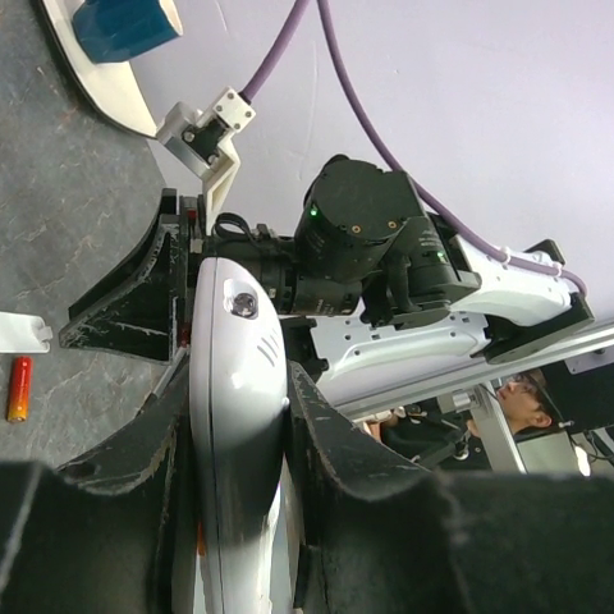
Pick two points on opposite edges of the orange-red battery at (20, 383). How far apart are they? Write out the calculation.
Actual span: about 4.2 cm
Endpoints: (16, 420), (23, 357)
Apparent span = sqrt((23 - 16)^2 + (420 - 357)^2) = 63 px
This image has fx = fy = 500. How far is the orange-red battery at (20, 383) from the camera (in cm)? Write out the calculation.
Depth = focal length * actual span / apparent span = 500 * 4.2 / 63 = 33.3 cm
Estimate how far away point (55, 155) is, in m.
0.469
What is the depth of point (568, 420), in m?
0.942
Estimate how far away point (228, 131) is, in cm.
28.7
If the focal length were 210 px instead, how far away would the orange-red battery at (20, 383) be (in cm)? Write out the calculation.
Depth = focal length * actual span / apparent span = 210 * 4.2 / 63 = 14.0 cm
